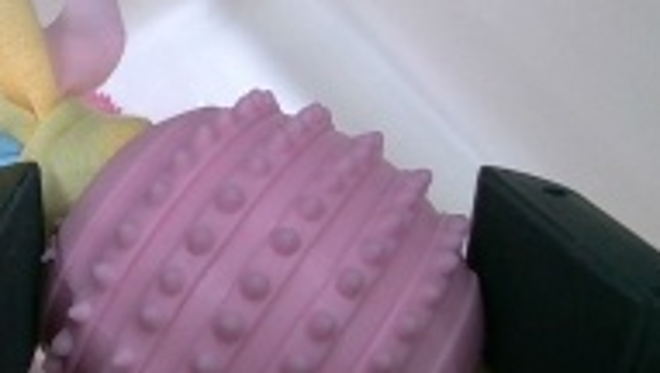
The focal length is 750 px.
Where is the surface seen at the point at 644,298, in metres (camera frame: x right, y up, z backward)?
(0.028, -0.010, -0.073)

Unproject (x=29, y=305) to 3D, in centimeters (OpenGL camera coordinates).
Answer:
(-3.6, -1.4, -8.6)

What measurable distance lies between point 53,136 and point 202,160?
0.027 m

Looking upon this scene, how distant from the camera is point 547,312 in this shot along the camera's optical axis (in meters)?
0.085

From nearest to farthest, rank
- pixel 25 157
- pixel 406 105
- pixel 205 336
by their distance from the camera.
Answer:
1. pixel 205 336
2. pixel 25 157
3. pixel 406 105

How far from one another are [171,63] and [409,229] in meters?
0.230

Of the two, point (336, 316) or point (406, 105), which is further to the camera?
point (406, 105)

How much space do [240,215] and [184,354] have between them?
0.055 feet

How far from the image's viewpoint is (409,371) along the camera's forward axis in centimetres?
8.6

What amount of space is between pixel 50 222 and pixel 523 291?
59 mm

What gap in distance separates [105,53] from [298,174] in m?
0.052

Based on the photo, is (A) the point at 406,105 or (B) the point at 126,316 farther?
(A) the point at 406,105

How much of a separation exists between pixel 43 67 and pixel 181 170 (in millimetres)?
35

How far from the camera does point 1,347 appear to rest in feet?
0.249

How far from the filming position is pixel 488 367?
0.096m

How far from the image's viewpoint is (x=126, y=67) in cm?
29.9

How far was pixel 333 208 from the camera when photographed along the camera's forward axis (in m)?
0.088

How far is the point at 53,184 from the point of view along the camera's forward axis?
97 mm

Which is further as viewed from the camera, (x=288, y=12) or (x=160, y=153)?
(x=288, y=12)

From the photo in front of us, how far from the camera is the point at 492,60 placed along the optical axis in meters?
0.268

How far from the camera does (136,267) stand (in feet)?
0.275

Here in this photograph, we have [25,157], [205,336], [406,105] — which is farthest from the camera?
[406,105]

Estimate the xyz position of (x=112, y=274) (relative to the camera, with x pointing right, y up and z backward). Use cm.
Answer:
(-2.5, -1.0, -8.3)
